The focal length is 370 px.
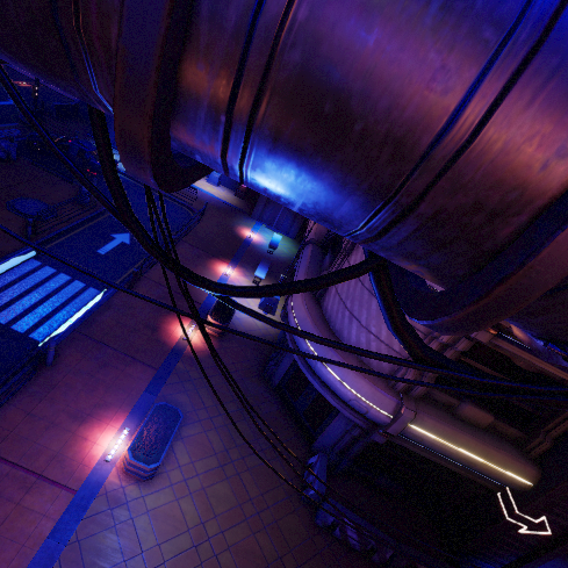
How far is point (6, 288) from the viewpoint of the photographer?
14.0m

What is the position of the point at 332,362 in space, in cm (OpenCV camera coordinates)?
(48, 79, 371)

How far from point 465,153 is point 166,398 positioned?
1363 centimetres

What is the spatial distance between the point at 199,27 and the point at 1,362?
14091mm

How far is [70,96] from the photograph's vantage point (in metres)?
34.4

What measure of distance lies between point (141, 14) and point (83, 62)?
581 millimetres

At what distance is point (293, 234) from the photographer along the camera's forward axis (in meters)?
30.4

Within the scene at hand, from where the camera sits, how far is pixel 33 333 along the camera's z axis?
13010 millimetres

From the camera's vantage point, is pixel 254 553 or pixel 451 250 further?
pixel 254 553

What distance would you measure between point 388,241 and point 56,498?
37.6 ft

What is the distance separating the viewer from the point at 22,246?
629 inches

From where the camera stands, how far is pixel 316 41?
1.20 meters

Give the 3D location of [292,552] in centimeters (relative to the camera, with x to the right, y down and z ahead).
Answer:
(23, 805, 1094)

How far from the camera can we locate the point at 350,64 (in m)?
1.22

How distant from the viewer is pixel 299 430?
1482 cm

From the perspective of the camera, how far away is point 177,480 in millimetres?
11064

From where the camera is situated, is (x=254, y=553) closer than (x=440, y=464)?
Yes

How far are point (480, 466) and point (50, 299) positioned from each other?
54.4 feet

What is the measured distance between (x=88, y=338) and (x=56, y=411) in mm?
3281

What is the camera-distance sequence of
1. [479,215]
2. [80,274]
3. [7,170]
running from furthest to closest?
[7,170] → [80,274] → [479,215]

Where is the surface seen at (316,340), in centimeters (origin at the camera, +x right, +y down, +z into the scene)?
(32, 57, 368)

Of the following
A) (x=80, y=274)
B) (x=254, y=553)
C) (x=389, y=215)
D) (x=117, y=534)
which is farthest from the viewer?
(x=80, y=274)

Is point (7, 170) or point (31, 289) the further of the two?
point (7, 170)
